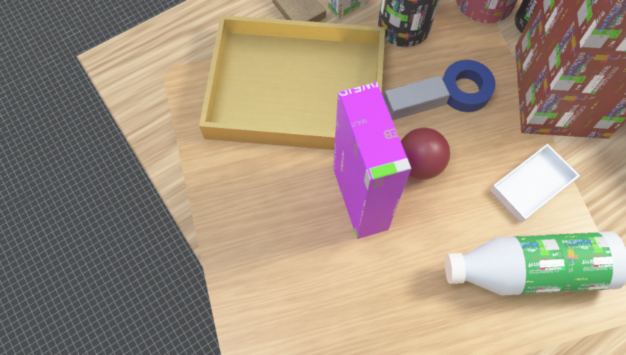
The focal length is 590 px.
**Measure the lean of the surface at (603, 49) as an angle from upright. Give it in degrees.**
0

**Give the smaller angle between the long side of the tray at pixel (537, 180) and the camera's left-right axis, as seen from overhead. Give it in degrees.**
37

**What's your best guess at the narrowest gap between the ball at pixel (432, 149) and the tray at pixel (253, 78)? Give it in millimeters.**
23

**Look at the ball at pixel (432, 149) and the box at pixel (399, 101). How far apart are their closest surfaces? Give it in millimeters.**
34

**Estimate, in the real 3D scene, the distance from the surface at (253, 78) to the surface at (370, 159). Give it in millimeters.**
270

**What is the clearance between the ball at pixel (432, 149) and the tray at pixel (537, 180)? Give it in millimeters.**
56

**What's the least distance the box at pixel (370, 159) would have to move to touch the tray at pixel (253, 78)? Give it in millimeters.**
10

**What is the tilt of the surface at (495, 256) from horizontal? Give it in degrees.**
28

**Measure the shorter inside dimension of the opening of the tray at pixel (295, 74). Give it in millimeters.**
140

